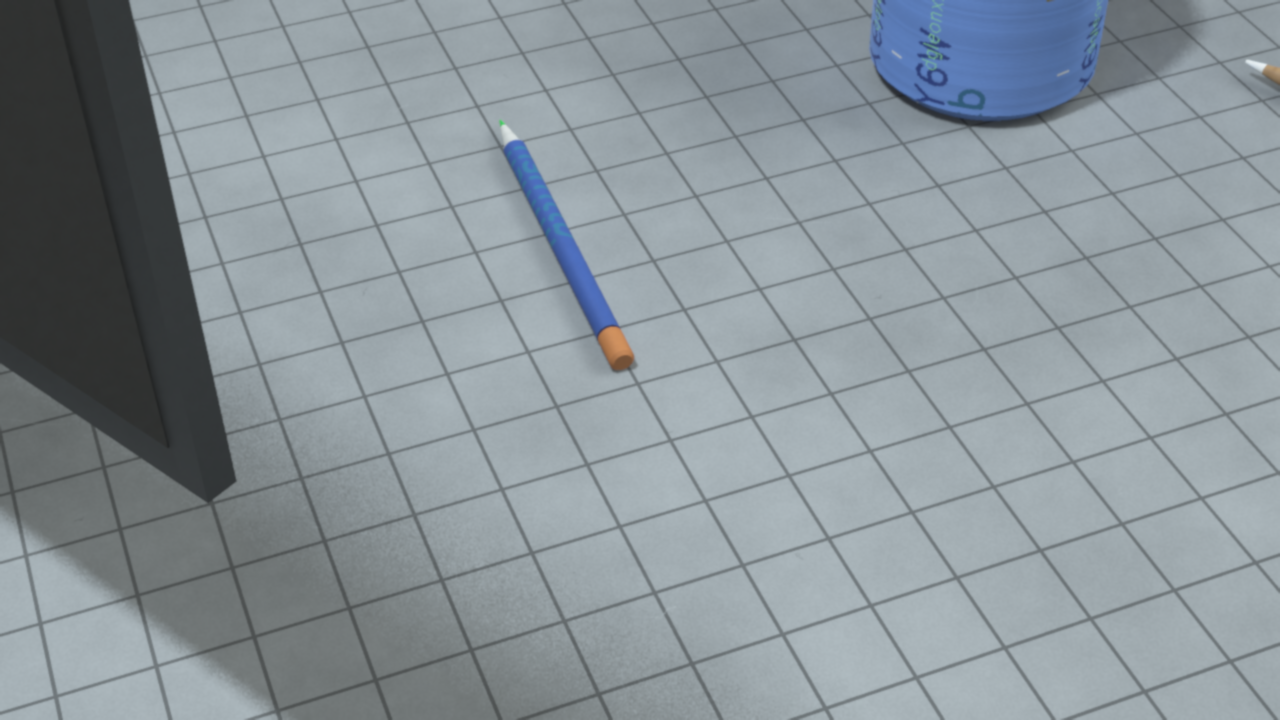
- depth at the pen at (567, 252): 57 cm.
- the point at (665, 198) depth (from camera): 60 cm.
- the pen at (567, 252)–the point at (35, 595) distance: 18 cm.
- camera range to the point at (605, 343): 54 cm.
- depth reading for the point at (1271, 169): 61 cm.
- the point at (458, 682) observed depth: 46 cm.
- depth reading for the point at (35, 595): 48 cm.
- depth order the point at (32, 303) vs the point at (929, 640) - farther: The point at (929, 640).
